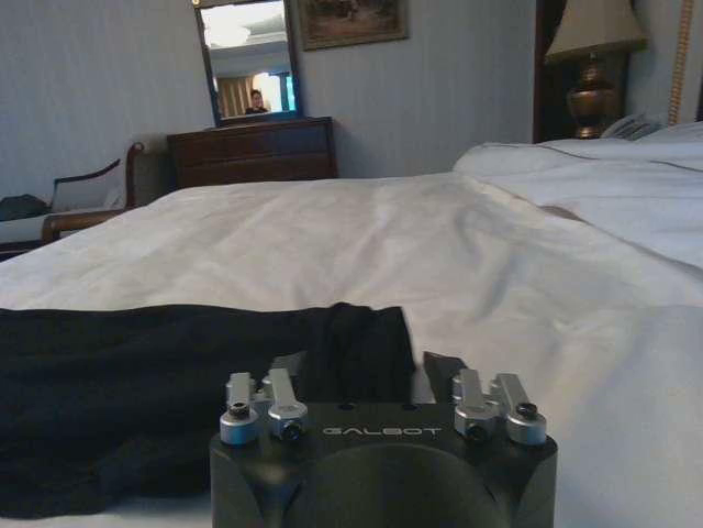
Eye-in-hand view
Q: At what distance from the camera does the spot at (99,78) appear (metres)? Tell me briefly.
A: 3.33 meters, roughly.
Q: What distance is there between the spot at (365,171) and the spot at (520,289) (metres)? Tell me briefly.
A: Just about 3.17 meters.
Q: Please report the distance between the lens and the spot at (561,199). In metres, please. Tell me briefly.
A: Roughly 0.72 meters.
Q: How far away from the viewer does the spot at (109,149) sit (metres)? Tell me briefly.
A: 3.49 meters from the camera.
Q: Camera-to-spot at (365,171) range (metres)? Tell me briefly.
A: It's 3.51 meters away.
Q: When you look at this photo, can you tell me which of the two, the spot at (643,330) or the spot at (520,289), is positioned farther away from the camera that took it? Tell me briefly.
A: the spot at (520,289)
